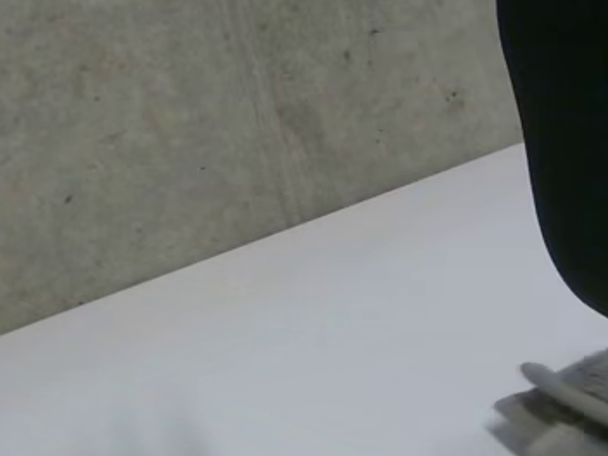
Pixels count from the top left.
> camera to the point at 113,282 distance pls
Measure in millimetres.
Approx. 643 millimeters.
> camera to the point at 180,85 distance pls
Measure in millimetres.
Approx. 625 millimeters.
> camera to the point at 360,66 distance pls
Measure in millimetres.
Approx. 691 millimeters.
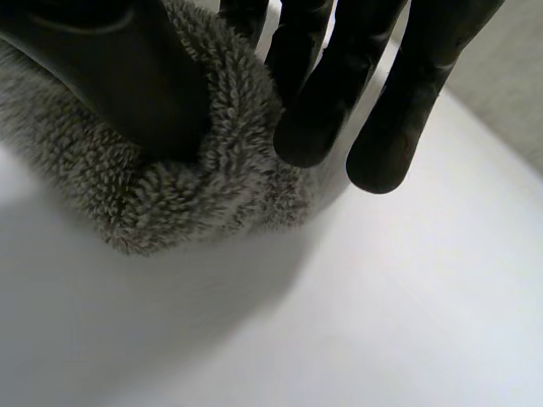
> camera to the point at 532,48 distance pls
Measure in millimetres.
Approx. 519 millimeters.
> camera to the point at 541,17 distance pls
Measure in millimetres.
Approx. 504 millimeters.
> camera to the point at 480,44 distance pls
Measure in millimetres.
Approx. 544 millimeters.
